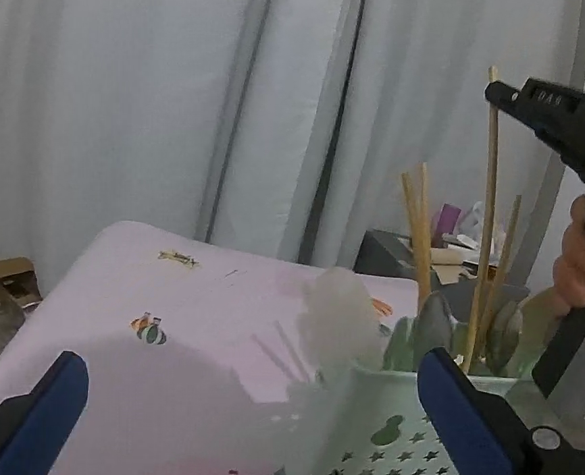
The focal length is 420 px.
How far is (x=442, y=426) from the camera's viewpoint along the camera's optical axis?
0.312 ft

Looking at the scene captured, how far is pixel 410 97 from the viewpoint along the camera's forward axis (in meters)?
1.236

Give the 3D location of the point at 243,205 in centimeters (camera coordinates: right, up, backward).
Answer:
(-12.9, 8.5, -109.2)

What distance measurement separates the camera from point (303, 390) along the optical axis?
1.242 ft

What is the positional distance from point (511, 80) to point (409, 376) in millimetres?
1502

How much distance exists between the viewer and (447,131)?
1.349 m

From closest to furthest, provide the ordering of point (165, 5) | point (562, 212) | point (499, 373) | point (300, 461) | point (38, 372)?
point (300, 461) < point (499, 373) < point (38, 372) < point (165, 5) < point (562, 212)

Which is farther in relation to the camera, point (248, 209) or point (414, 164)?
point (414, 164)

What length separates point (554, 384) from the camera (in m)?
0.167

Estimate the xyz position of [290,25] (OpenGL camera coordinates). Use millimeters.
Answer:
(3, 551, -980)

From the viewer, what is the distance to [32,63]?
36.91 inches

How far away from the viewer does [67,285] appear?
1.394ft

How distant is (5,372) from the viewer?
26.7 cm

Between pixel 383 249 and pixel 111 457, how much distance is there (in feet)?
3.633

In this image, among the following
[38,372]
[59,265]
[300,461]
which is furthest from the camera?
[59,265]

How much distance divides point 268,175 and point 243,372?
75.4 centimetres

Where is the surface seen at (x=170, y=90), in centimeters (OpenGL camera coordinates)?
(-31.0, 38.3, -99.5)

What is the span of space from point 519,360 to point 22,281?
4.349ft

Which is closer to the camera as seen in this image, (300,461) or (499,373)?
(300,461)

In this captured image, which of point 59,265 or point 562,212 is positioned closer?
point 59,265

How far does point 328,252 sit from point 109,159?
0.681 meters

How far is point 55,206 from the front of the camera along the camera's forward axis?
102.7 cm

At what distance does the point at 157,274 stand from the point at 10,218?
2.990 ft
